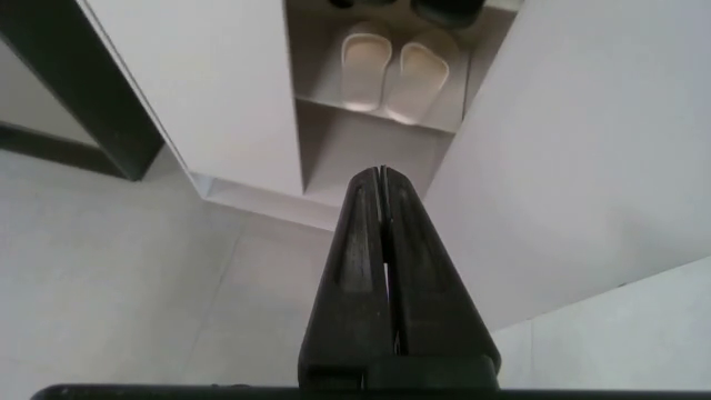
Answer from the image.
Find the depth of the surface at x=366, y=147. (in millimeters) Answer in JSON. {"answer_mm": 938}
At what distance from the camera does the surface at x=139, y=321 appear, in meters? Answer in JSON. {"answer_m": 0.909}
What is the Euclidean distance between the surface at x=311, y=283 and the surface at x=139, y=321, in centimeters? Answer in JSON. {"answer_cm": 44.0}
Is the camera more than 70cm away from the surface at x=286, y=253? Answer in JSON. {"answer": true}
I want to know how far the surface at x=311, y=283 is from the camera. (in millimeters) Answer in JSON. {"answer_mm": 952}
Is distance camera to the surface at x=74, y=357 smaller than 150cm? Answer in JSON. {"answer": true}
